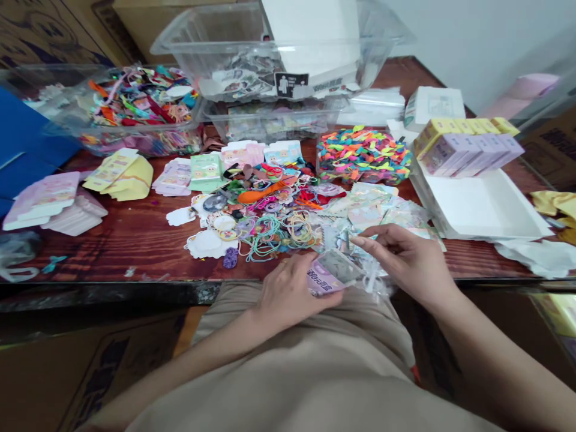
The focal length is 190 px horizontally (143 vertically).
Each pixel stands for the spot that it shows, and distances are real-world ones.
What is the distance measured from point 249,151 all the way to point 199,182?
0.16 meters

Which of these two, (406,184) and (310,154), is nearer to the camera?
(406,184)

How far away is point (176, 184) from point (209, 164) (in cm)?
10.6

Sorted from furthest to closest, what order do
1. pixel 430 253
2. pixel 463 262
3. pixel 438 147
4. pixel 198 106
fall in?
1. pixel 198 106
2. pixel 438 147
3. pixel 463 262
4. pixel 430 253

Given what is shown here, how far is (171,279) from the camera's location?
0.34 meters

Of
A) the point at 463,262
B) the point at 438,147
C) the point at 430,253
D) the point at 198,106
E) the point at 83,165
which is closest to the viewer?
the point at 430,253

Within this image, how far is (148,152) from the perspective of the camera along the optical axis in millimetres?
474

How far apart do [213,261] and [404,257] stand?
12.10 inches

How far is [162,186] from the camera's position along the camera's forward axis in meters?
0.43

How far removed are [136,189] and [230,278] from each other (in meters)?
0.33

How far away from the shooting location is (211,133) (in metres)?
0.52

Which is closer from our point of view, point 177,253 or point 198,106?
point 177,253

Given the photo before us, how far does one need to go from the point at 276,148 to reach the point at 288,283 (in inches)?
16.18

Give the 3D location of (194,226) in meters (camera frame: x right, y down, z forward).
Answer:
(-0.198, 0.028, 0.394)

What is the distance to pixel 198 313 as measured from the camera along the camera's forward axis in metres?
0.50

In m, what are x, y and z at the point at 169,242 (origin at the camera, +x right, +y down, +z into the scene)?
(-0.239, 0.071, 0.374)

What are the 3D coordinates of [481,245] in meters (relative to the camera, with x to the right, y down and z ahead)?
(0.365, 0.074, 0.368)

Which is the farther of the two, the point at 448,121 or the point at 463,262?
the point at 448,121

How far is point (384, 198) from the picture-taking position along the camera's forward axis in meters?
0.40

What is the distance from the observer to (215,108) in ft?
1.49

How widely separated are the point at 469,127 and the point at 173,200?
2.133 feet

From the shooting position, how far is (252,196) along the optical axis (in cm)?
36.1

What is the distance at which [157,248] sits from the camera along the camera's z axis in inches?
14.49
